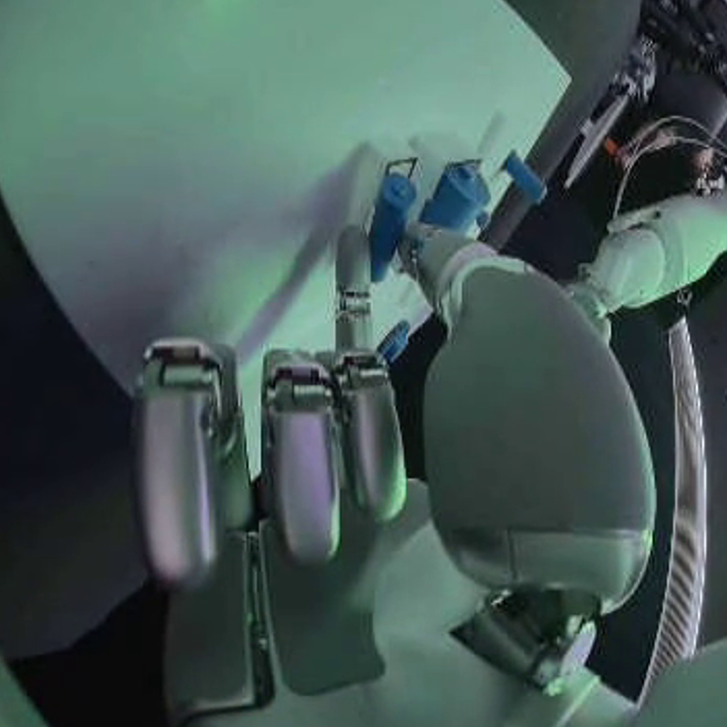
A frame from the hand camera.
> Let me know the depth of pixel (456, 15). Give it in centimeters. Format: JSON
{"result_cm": 6.8}
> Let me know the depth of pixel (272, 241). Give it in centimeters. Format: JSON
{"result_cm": 10.1}
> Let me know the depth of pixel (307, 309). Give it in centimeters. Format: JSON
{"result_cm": 15.7}
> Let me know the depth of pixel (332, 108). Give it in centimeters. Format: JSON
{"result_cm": 7.5}
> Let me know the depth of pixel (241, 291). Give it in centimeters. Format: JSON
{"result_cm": 10.7}
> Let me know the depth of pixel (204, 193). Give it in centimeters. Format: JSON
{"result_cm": 6.7}
